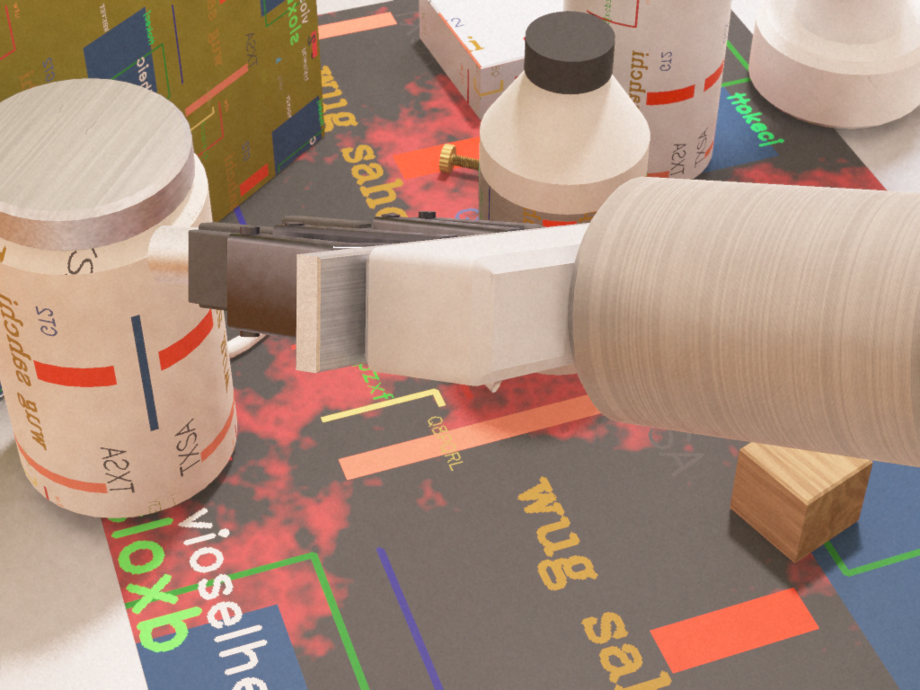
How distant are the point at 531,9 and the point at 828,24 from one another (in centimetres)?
13.0

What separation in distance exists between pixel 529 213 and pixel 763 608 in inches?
6.05

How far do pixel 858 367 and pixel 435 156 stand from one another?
17.49 inches

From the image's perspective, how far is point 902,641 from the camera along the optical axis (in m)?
0.56

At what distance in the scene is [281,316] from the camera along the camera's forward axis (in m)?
0.37

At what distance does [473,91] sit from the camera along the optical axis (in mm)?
754

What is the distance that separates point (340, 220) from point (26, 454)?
20.7 centimetres

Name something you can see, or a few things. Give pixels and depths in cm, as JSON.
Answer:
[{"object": "jar", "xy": [95, 306], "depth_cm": 51.9}]

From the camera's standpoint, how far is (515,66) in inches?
29.35

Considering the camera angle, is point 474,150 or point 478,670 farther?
point 474,150

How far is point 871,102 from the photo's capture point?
0.74m

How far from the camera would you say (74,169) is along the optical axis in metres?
0.51

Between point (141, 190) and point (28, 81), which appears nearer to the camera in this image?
point (141, 190)

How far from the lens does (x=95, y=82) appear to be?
545 millimetres

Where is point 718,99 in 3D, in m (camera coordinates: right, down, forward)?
(0.105, -0.100, 0.707)

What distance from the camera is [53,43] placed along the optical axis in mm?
580

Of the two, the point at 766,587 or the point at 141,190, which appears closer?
the point at 141,190

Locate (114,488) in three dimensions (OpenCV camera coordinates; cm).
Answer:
(-11.4, 4.7, 57.4)
